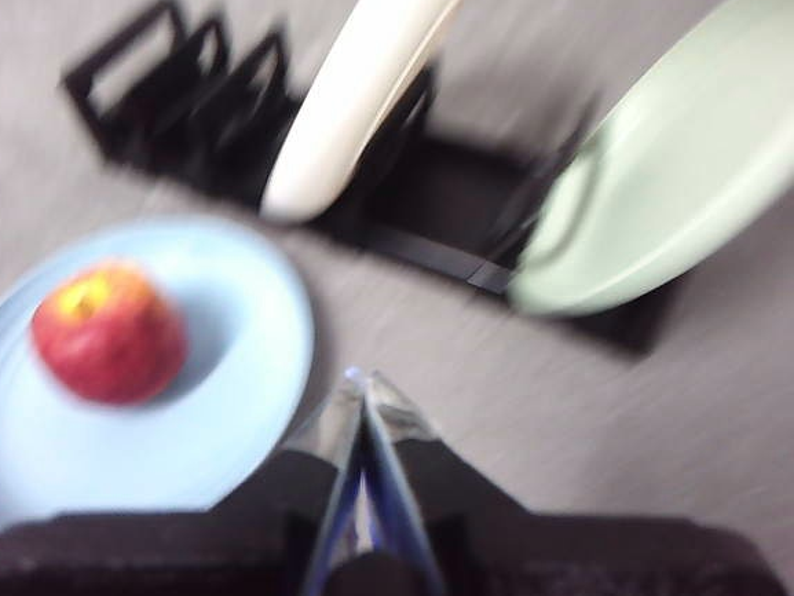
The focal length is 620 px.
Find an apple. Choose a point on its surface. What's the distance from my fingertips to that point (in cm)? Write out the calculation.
Where the fingertips would meet: pixel (369, 421), depth ≈ 12.3 cm
Apple: pixel (106, 332), depth ≈ 30.0 cm
Ahead = object depth − fingertip depth = 30.0 − 12.3 = 17.7 cm
Right of the fingertips ≈ -12.5 cm
Down from the fingertips ≈ -0.1 cm
Total distance = √(ahead² + right² + down²) = √(17.7² + (-12.5)² + (-0.1)²) = 21.7 cm
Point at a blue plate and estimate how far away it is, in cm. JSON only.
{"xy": [209, 413], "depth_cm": 33.9}
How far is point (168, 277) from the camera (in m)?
0.399
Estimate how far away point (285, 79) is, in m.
0.476
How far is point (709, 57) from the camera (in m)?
0.344
